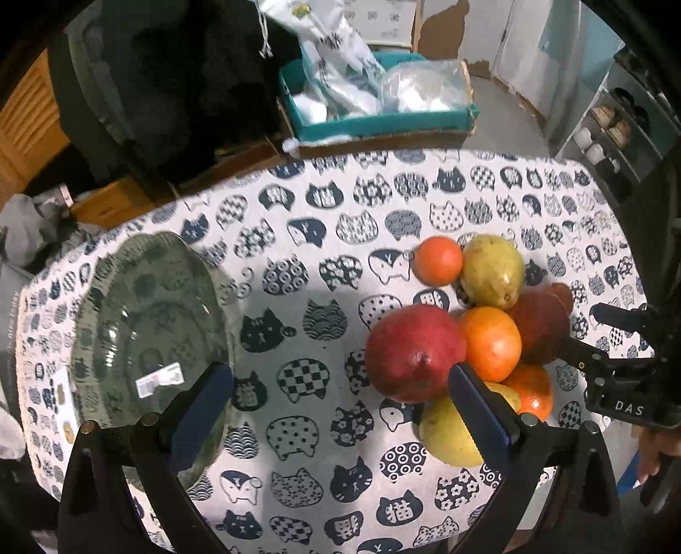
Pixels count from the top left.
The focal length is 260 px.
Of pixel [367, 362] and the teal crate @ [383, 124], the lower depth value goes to pixel [367, 362].
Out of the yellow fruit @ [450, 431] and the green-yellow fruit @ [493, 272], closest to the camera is the yellow fruit.
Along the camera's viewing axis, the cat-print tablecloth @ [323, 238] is 24.9 centimeters out.
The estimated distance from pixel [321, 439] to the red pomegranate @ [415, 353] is 9.9 centimeters.
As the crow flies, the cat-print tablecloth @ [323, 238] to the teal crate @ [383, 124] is 26.4 centimeters.
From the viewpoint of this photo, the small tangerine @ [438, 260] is 21.5 centimeters away.
